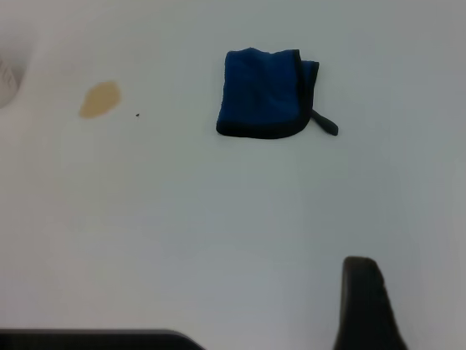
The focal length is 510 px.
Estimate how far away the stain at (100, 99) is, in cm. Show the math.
Real size ≈ 5.1 cm
Edges: (79, 109), (119, 90)
Size in the image = sqrt((119 - 79)^2 + (109 - 90)^2) = 44 px
Distance = focal length * real size / size in the image = 510 * 5.1 / 44 = 59.1 cm
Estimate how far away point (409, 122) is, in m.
0.571
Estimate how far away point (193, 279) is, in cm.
48.7
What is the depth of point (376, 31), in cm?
65.1
